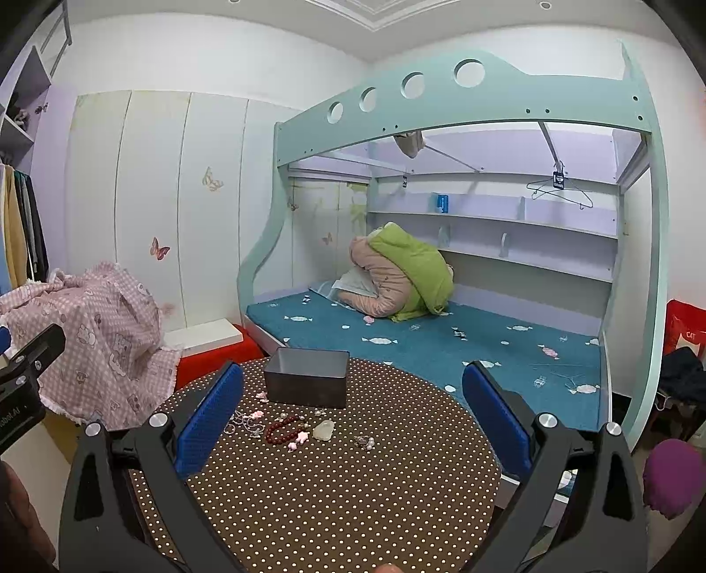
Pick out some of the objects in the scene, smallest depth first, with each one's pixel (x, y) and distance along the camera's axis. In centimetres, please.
dark gray box: [299, 377]; 42.6 cm
teal bunk bed: [558, 360]; 97.8 cm
clothes hanger: [541, 188]; 127.3 cm
green blanket: [429, 275]; 153.7 cm
blue can: [442, 201]; 173.3 cm

